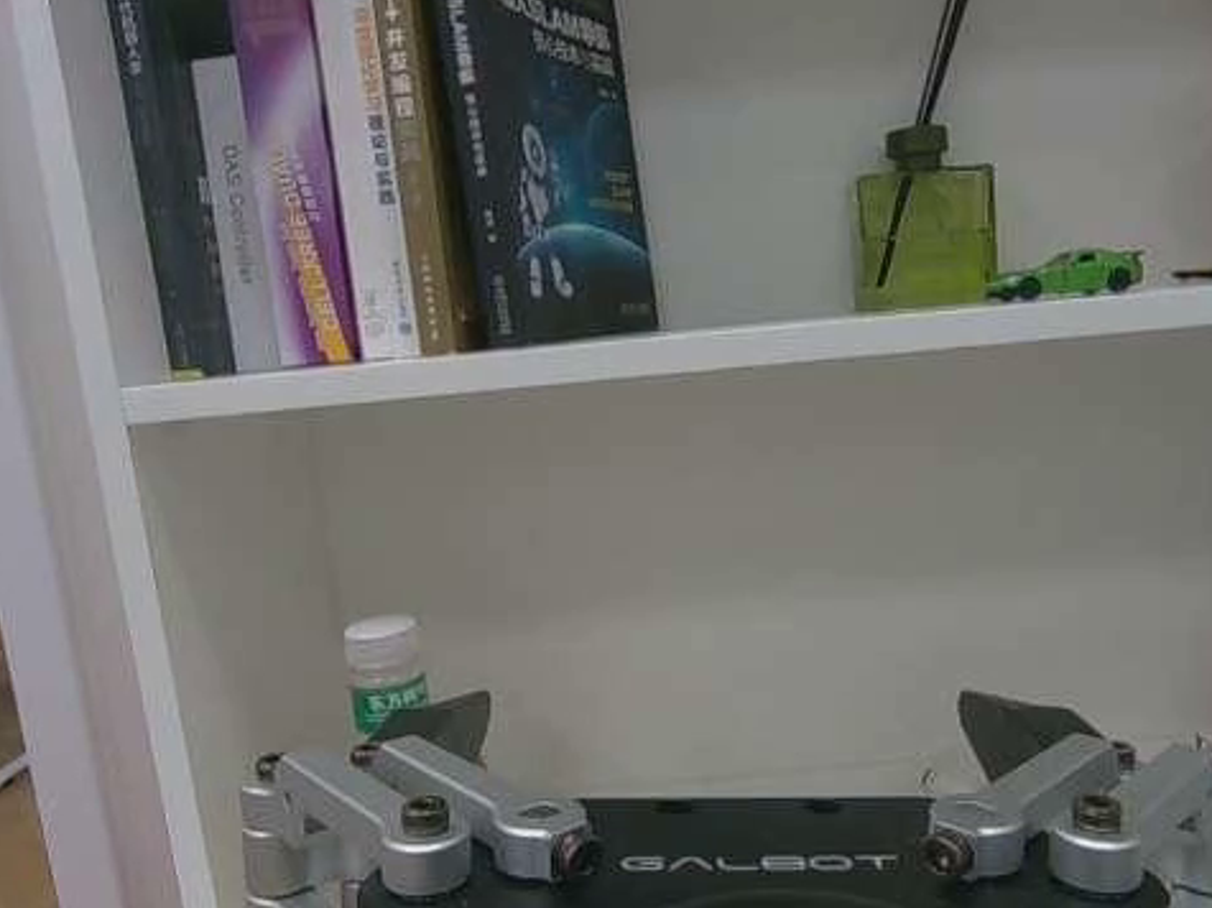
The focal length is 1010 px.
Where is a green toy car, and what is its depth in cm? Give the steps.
Location: (1067, 271)
Opposite edges: (992, 283), (1141, 266)
Apparent span = sqrt((1141 - 992)**2 + (283 - 266)**2) = 150 px
True span ~ 7.1 cm
Depth = focal length * true span / apparent span = 1010 * 7.1 / 150 = 47.8 cm
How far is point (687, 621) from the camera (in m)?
0.75
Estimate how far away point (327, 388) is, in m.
0.45
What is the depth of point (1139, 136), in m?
0.69
